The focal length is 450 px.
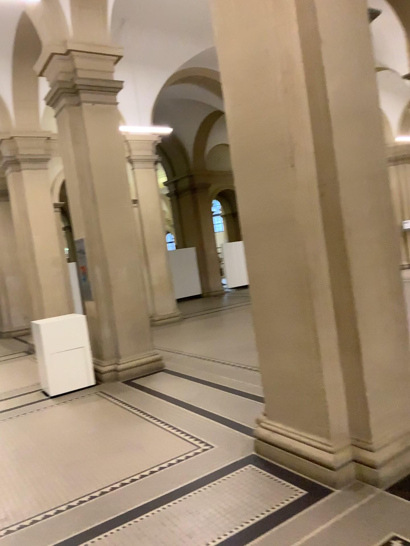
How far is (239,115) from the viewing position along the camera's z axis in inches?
129

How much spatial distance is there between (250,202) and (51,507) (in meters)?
2.54

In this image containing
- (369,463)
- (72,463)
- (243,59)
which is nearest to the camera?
(369,463)

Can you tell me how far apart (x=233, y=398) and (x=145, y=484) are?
5.62ft

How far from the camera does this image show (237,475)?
3195 millimetres

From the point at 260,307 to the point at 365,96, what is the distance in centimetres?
163

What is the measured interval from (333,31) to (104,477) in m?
3.53

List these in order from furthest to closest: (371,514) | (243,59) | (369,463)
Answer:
(243,59), (369,463), (371,514)

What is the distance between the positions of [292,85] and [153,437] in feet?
10.3

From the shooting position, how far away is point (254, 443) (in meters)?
3.65

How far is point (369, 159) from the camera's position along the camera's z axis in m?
3.06

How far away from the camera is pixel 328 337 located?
3.00 meters

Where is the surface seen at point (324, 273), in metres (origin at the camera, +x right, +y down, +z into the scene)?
(0.78, 0.01, 2.99)

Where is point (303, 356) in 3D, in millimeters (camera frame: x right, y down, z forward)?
(671, 584, 3131)

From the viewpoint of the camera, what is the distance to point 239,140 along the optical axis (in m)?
3.31

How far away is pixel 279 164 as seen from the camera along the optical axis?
3055 millimetres

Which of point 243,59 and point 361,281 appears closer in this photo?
point 361,281

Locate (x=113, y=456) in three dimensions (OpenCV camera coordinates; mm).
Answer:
(-779, 1558, 3824)

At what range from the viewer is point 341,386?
3.00 meters

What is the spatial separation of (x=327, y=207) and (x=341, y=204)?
10 centimetres

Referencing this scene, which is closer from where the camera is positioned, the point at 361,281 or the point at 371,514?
the point at 371,514

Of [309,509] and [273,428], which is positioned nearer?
[309,509]

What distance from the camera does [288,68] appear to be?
296 centimetres
